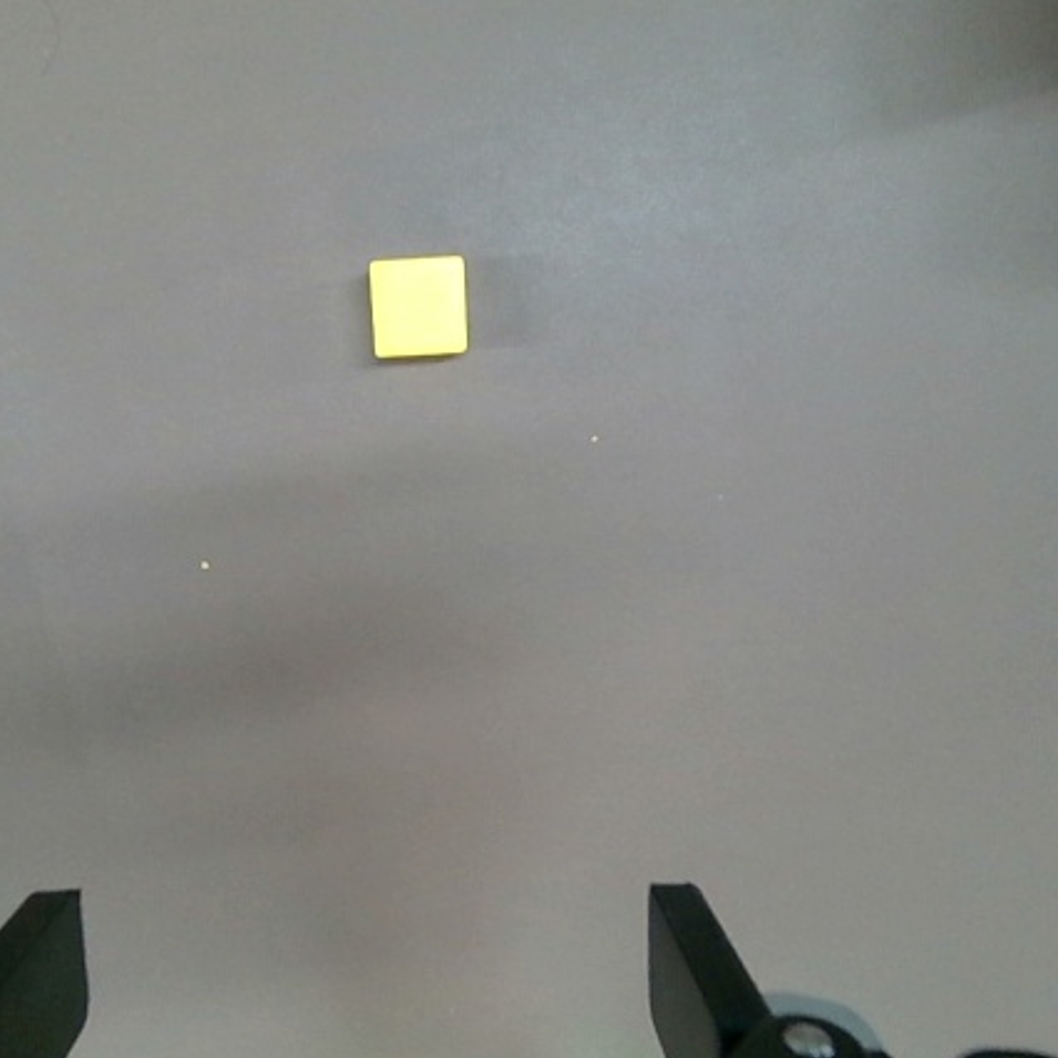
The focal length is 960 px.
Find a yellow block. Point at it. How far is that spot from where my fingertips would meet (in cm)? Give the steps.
Where the fingertips would meet: at (367, 905), depth ~ 16.4 cm
Yellow block: at (415, 291), depth ~ 50.1 cm
Forward = object depth - fingertip depth = 50.1 - 16.4 = 33.7 cm
Right of the fingertips ~ 0.3 cm
Down from the fingertips ~ -19.7 cm
Distance = sqrt(forward**2 + right**2 + down**2) = sqrt(33.7**2 + 0.3**2 + (-19.7)**2) = 39.0 cm
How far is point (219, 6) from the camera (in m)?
0.52
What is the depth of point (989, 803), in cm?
60.4
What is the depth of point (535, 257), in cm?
54.1
